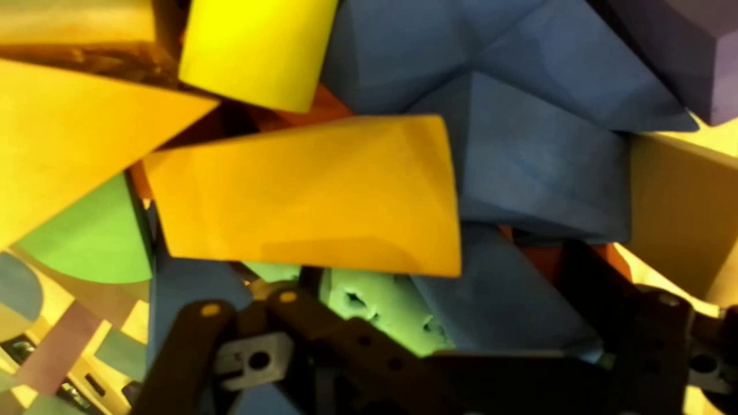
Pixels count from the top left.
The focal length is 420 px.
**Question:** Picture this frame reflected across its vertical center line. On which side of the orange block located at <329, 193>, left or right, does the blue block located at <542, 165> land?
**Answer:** left

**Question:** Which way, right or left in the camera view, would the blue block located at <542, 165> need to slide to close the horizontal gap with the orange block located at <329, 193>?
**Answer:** left

